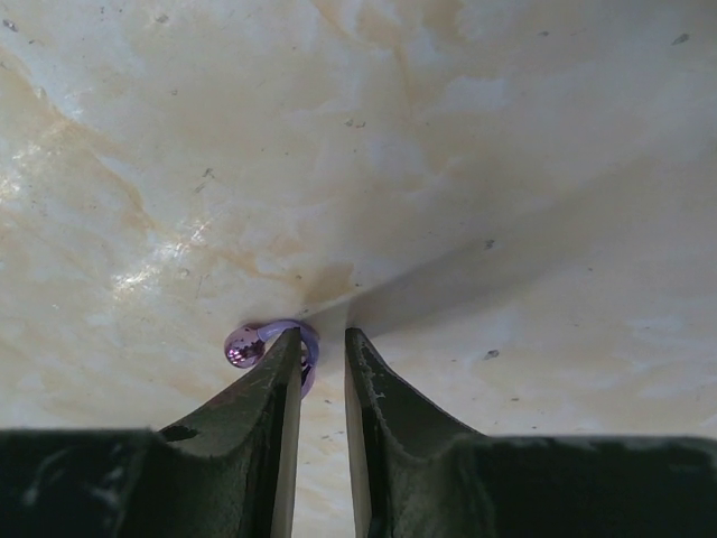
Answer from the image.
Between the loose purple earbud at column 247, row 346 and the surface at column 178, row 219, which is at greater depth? the loose purple earbud at column 247, row 346
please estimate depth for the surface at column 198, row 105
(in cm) approx. 10.4 centimetres
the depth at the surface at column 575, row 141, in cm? approx. 10.2 centimetres
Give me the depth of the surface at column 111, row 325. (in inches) approx. 6.4 inches
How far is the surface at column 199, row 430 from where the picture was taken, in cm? approx. 7.2 centimetres
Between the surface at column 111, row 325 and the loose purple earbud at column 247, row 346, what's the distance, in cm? approx. 5.0 centimetres
